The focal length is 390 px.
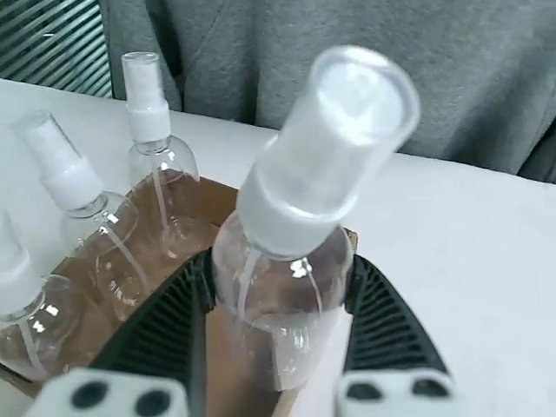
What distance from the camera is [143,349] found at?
0.282 feet

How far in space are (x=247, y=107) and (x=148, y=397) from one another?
1.224 ft

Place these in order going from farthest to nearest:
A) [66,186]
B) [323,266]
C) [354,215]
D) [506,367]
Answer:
1. [354,215]
2. [506,367]
3. [66,186]
4. [323,266]

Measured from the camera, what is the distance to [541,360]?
0.841 feet

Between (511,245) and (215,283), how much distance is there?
0.912 feet

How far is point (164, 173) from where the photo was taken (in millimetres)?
246

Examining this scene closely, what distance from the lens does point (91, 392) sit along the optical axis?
71 mm

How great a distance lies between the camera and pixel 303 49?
33.1 centimetres

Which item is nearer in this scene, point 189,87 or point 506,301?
point 506,301

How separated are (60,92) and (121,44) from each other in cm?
8.6

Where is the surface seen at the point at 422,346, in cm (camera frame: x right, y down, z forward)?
(3.1, 3.1, 8.8)

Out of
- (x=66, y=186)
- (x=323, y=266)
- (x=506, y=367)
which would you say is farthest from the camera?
(x=506, y=367)

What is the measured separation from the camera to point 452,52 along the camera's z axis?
30.7 centimetres

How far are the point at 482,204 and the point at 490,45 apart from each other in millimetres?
129

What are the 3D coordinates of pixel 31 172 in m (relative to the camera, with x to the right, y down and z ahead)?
(-0.226, -0.032, 0.349)

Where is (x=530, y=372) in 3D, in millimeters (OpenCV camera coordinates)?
(156, 105, 251)

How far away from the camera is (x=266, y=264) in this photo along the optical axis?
115 millimetres

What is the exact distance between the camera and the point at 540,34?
28.6 cm

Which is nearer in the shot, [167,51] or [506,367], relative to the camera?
[506,367]

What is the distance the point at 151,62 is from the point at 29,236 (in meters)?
0.192

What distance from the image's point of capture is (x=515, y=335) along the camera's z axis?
266 millimetres

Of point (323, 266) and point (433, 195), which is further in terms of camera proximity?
point (433, 195)

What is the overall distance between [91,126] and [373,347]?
386 mm
